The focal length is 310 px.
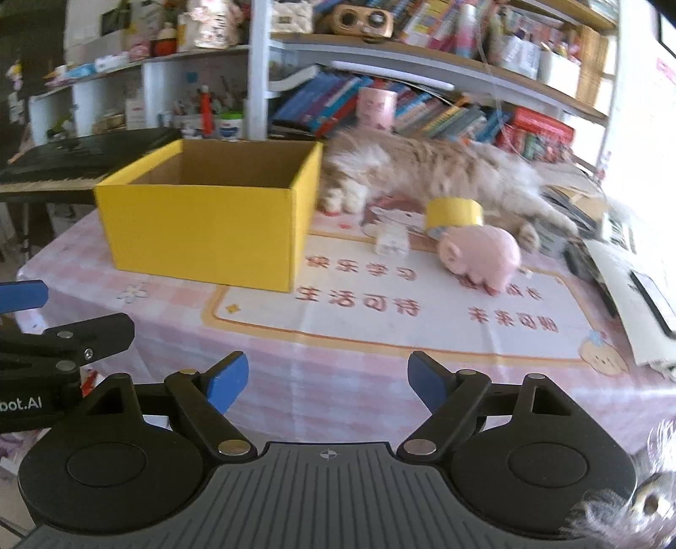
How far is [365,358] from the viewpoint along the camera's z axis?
10.77 inches

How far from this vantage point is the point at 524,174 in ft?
1.765

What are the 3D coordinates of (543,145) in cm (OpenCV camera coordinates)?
(56.6, -35.1, 62.4)

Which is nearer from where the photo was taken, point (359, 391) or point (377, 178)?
point (359, 391)

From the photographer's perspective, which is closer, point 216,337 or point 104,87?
point 216,337

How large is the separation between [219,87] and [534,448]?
1132 mm

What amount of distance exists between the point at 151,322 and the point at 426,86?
0.777 meters

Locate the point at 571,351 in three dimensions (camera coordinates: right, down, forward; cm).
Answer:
(29.4, 8.6, 28.7)

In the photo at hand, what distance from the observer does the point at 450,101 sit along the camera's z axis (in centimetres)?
67.2

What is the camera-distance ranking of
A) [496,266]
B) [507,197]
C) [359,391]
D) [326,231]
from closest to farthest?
1. [359,391]
2. [496,266]
3. [326,231]
4. [507,197]

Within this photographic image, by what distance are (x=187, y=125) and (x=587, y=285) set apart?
43.90 inches

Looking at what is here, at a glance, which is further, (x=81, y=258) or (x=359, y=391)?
(x=81, y=258)

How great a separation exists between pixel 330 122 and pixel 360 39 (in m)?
0.244

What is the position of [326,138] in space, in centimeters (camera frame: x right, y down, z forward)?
(0.0, -37.4, 77.5)

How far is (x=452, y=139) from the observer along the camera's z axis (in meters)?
0.676

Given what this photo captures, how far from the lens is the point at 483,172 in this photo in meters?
0.526

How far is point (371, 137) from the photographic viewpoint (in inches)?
22.35

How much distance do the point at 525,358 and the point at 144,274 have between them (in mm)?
444

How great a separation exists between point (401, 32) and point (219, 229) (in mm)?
686

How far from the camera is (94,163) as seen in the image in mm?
640

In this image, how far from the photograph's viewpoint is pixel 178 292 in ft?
1.049

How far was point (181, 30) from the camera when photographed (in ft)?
1.950

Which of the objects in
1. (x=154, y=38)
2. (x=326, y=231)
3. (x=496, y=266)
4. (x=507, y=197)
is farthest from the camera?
(x=154, y=38)
